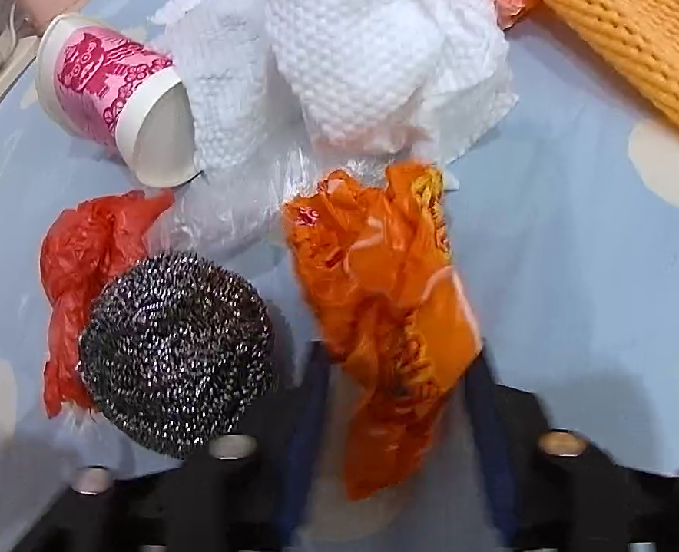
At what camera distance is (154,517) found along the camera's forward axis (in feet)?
0.24

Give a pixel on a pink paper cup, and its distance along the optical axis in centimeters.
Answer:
(112, 92), 16.2 centimeters

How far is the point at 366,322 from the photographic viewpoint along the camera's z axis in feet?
0.35

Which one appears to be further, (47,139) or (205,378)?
(47,139)

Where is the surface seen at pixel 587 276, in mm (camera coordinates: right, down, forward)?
(78, 1, 135)

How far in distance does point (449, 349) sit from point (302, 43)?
9.6cm

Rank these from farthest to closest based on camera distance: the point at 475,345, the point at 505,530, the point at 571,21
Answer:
the point at 571,21
the point at 475,345
the point at 505,530

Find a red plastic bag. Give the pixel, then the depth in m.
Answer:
[89, 246], 0.159 m

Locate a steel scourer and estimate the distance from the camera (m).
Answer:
(173, 345), 0.116 m

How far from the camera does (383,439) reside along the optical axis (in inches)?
4.45

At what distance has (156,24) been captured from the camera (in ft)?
0.65

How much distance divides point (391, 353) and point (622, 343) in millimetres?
75

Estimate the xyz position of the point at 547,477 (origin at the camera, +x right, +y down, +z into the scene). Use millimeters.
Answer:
(35, 37, 73)

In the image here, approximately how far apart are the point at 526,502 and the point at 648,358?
0.08 m

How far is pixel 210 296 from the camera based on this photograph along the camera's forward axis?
12.5 cm

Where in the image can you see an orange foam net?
(642, 23)

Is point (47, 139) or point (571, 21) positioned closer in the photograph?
point (571, 21)

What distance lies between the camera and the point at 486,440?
0.09 metres

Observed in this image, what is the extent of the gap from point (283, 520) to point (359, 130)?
0.361 ft

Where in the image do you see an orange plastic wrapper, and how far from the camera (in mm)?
(389, 292), 102 mm

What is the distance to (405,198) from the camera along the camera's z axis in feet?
0.37

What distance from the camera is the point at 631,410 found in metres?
0.11
